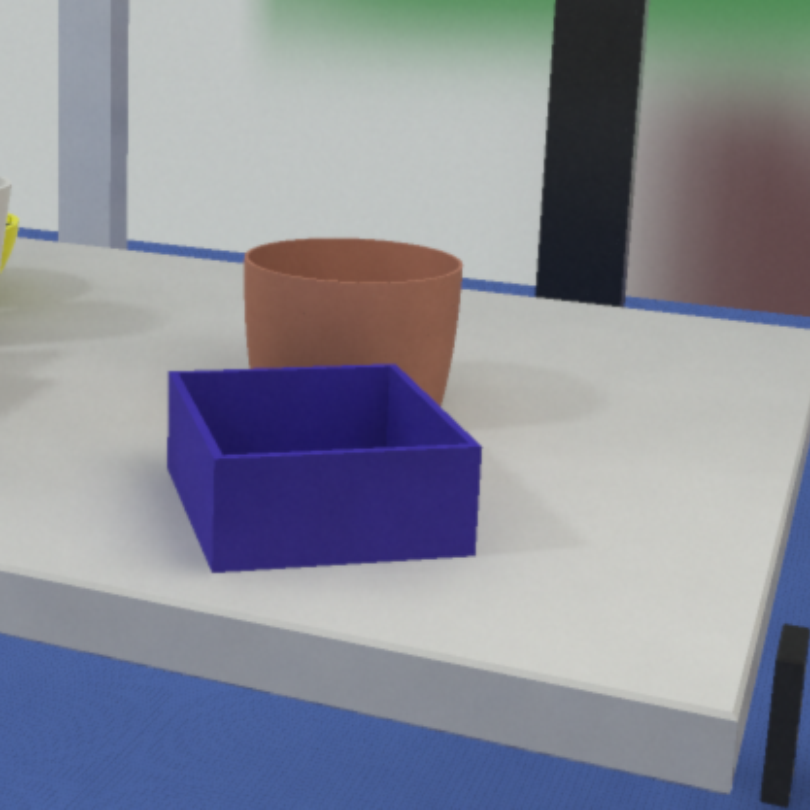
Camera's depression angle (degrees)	17°
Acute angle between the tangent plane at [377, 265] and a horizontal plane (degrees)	88°
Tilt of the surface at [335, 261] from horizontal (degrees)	89°
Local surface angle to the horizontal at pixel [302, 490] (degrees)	90°
